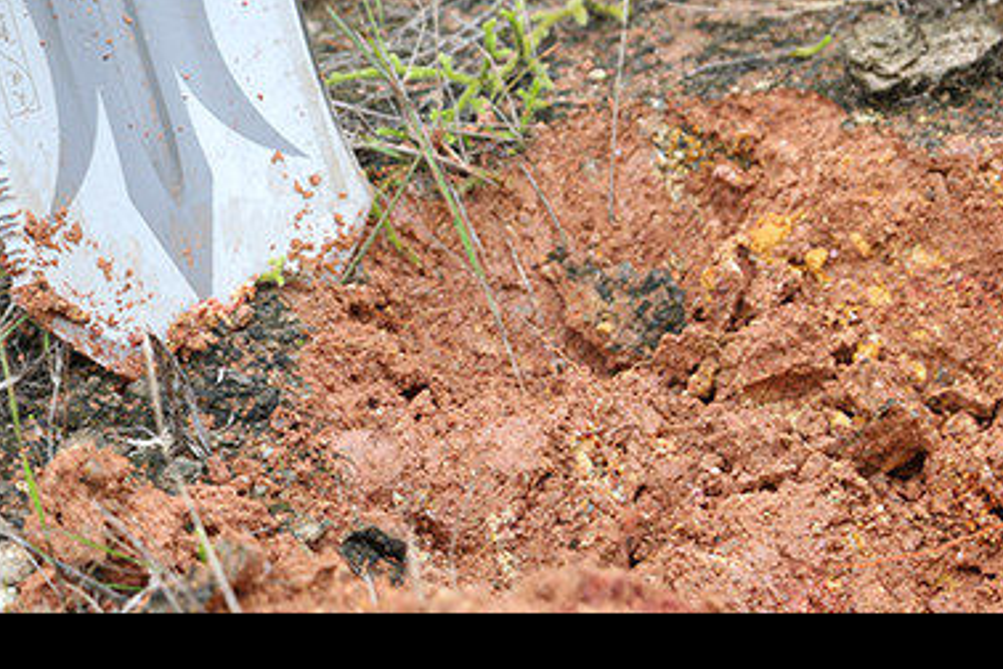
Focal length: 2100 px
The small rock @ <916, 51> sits 69.2 cm from the camera.
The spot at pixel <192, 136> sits 69.2 cm from the camera.
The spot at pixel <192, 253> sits 67.6 cm from the camera.
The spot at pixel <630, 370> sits 65.0 cm from the camera.
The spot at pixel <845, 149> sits 67.2 cm from the camera.
